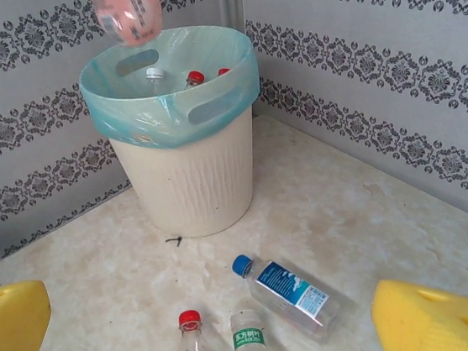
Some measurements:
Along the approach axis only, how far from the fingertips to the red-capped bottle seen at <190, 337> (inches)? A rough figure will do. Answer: Approximately 9 inches.
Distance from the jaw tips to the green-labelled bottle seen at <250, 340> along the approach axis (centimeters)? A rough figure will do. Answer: 21 centimeters ahead.
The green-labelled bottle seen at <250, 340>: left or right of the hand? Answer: Should be right.
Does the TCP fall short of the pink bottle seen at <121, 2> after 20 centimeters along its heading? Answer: yes
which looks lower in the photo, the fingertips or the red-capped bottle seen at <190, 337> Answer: In the photo, the red-capped bottle seen at <190, 337> appears lower than the fingertips.
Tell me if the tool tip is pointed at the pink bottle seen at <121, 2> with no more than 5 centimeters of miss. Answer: no
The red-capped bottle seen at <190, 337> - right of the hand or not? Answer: no
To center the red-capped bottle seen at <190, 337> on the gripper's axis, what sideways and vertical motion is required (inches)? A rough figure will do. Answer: The alignment correction needed for the red-capped bottle seen at <190, 337> in the gripper's own frame is 1 inch to the left and 12 inches down.
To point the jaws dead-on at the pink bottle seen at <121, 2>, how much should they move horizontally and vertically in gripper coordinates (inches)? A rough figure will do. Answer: To center the pink bottle seen at <121, 2> on the tool axis, the gripper moves 3 inches to the left and 3 inches up.
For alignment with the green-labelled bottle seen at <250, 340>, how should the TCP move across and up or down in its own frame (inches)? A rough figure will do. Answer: Move the gripper 2 inches to the right and 12 inches down.
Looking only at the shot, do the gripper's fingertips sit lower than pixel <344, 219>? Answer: Yes.
